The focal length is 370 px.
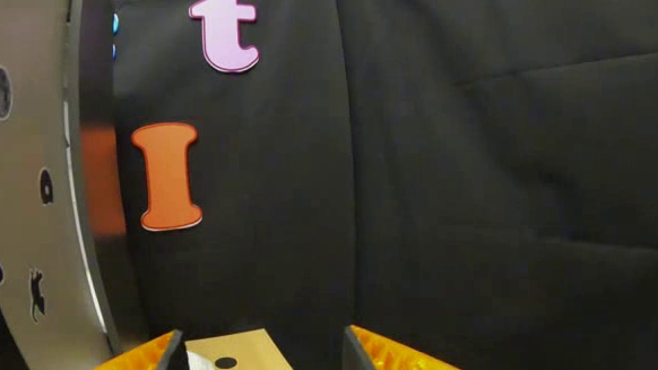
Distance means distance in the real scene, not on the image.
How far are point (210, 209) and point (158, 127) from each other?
0.944 ft

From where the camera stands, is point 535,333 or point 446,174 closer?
point 535,333

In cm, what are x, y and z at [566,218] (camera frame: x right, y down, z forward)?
(47.7, 7.9, 60.0)

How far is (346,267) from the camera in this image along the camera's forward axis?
1.125 metres

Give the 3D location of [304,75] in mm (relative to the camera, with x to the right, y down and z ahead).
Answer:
(-64, -368, 1031)

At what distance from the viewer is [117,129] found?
774 millimetres

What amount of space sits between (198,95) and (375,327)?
0.979 metres

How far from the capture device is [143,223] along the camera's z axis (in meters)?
0.841

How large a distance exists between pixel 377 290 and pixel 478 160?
580 millimetres

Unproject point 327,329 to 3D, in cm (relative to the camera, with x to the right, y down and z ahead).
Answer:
(1.3, 54.4, 112.2)

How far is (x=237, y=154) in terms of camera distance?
960mm

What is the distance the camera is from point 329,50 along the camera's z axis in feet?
3.475

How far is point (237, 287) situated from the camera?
0.986m

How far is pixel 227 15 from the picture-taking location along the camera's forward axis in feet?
2.931

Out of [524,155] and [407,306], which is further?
[407,306]

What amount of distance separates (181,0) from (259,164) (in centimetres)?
57.9

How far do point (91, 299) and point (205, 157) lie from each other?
0.597m

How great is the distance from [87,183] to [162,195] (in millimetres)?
492

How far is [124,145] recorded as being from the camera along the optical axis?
0.794 m

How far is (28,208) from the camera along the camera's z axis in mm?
226

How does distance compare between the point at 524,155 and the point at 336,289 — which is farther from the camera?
the point at 336,289

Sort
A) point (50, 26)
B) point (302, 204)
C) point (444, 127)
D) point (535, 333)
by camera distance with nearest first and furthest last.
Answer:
point (50, 26) → point (535, 333) → point (444, 127) → point (302, 204)

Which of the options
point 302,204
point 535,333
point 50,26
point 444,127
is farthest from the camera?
point 302,204
